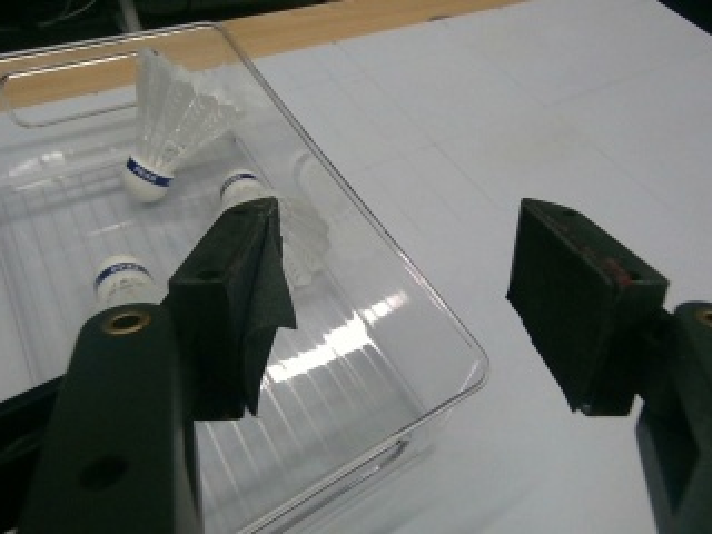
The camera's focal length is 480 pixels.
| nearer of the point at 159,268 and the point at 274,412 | point at 274,412 |
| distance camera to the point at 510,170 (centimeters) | 35 |
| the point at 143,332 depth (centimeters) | 7 |
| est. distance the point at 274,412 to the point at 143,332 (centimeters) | 16 |
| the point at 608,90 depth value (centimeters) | 43 |
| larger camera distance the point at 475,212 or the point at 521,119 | point at 521,119 |
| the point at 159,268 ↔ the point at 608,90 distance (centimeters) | 41 |
